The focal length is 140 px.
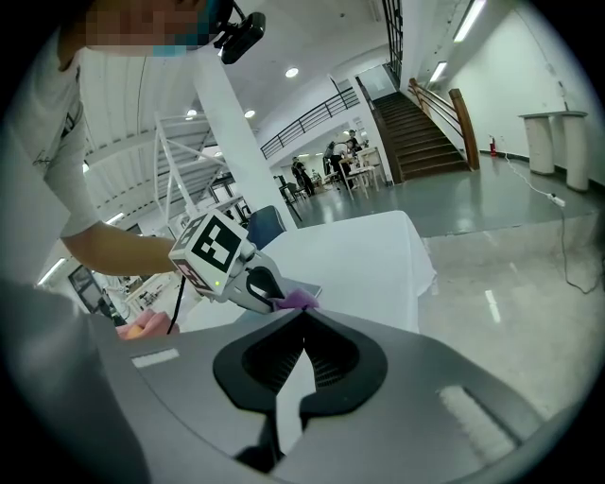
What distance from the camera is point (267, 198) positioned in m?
1.19

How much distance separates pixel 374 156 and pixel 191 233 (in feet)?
9.47

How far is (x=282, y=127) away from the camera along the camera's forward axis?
501.4cm

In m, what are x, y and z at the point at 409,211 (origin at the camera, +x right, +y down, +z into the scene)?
(1.016, -0.269, 1.203)

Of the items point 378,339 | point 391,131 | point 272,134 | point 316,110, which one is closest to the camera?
point 378,339

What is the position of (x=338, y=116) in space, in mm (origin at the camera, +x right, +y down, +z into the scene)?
(1196, -4406, 4158)

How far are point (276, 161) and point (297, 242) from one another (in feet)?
20.58

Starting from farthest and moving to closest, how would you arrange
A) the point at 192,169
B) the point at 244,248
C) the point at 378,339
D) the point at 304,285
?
the point at 192,169 > the point at 304,285 > the point at 244,248 > the point at 378,339

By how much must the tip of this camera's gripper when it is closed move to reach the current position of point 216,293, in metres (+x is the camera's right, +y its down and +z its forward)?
(-0.097, 0.010, 0.037)

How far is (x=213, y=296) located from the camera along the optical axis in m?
0.17

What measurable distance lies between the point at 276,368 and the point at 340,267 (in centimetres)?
27.2

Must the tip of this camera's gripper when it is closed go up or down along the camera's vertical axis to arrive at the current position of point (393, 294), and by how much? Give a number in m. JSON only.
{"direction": "down", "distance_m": 0.038}

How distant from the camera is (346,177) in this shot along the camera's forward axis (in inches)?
81.84

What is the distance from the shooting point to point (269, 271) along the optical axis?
243mm

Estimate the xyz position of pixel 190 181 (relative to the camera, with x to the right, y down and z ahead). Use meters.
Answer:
(-1.146, -0.576, 1.139)

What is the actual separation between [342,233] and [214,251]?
0.40 metres

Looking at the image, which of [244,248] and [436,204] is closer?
[244,248]

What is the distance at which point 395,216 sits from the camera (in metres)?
0.42

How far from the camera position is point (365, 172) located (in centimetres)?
180.6

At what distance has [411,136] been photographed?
208.9 cm

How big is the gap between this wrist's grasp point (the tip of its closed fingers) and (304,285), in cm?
21.4

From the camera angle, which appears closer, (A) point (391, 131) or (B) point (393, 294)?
(B) point (393, 294)

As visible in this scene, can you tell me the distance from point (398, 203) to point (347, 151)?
6.330ft

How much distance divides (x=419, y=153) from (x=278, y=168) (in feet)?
17.44

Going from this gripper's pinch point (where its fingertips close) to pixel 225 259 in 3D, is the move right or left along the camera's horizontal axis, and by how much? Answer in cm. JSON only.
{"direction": "left", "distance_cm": 9.1}

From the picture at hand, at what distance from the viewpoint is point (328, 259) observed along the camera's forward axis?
377 mm

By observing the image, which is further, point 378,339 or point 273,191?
point 273,191
